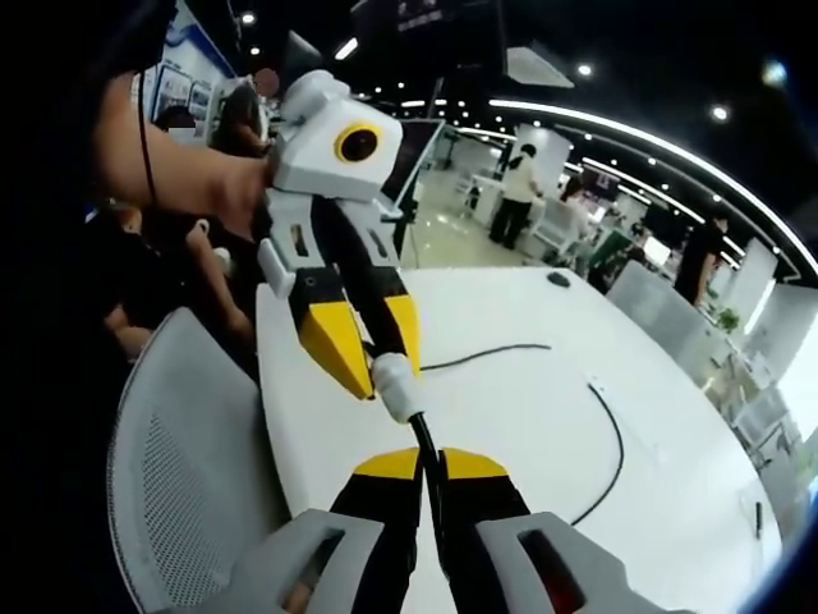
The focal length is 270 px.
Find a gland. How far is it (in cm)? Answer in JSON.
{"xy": [390, 379], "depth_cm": 12.1}
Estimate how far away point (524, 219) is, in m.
3.241
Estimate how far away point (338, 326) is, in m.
0.124
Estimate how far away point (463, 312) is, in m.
0.590
